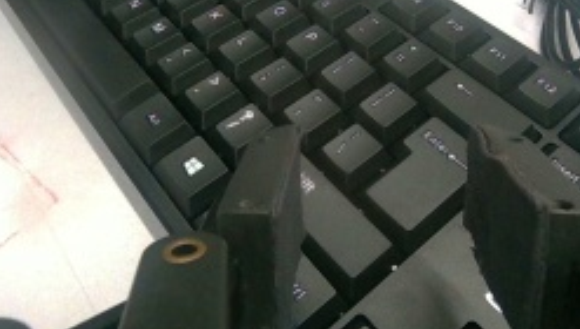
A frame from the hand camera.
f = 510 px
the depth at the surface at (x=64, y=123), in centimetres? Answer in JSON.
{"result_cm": 19.4}
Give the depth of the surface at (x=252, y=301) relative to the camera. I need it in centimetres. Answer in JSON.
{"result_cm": 7.6}
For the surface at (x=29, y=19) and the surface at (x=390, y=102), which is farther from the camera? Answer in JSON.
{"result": "surface at (x=29, y=19)"}
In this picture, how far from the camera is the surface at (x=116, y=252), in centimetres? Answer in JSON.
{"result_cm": 16.1}
